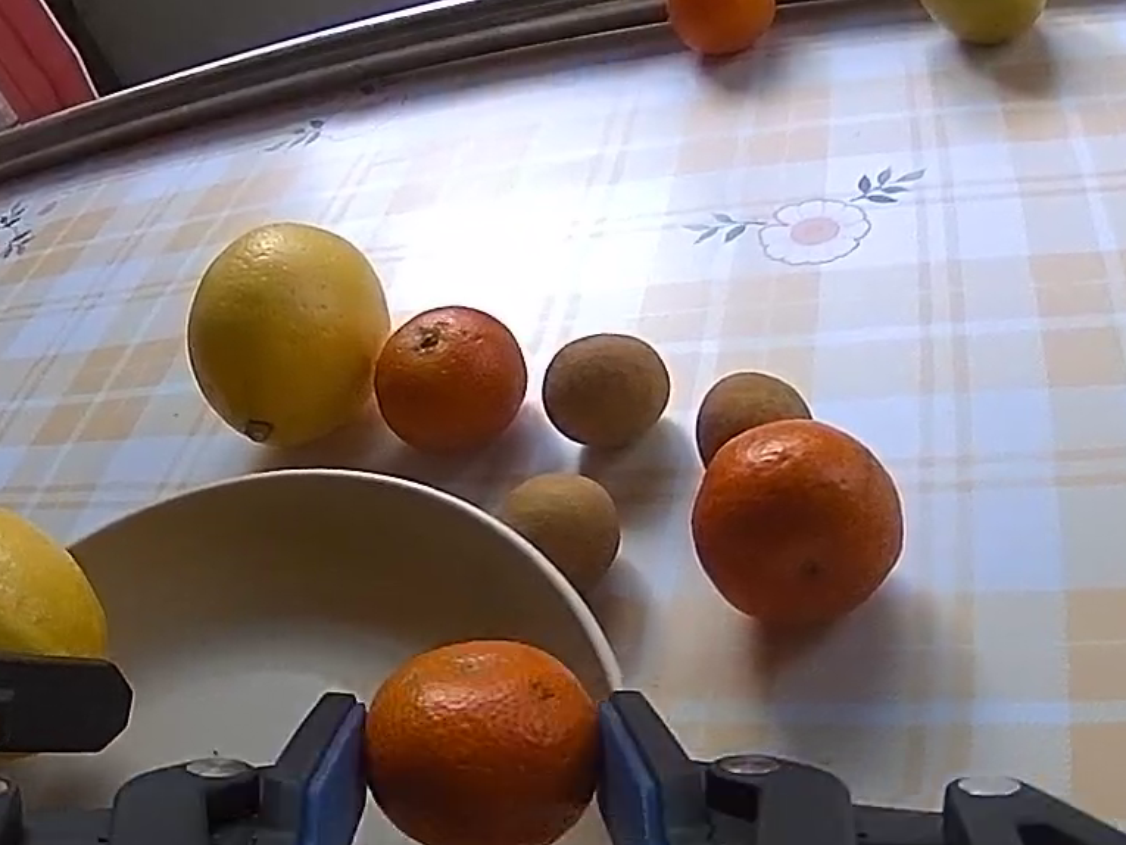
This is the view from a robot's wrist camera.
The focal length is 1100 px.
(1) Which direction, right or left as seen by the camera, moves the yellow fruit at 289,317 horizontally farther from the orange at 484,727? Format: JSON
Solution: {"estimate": "left"}
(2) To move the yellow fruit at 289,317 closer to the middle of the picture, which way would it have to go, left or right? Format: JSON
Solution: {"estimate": "right"}
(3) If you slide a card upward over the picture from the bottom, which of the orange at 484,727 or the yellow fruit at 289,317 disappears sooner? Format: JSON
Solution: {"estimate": "the orange"}
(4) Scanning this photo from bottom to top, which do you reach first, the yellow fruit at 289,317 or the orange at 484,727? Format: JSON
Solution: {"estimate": "the orange"}
